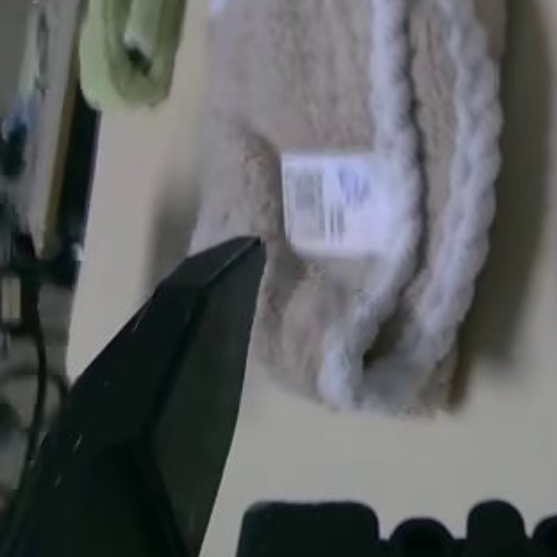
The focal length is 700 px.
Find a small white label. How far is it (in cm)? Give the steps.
Position in the image: (336, 207)
Endpoints: (335, 154), (335, 256)
Size in pixels = 256 − 154 = 102 px
Real size ≈ 2.7 cm
Depth = focal length × real size / size in pixels = 700 × 2.7 / 102 = 18.5 cm
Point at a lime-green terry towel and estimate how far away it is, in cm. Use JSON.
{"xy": [134, 16], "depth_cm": 45.4}
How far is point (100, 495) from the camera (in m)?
0.072
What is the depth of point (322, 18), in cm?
19.2
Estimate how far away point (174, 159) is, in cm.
43.3
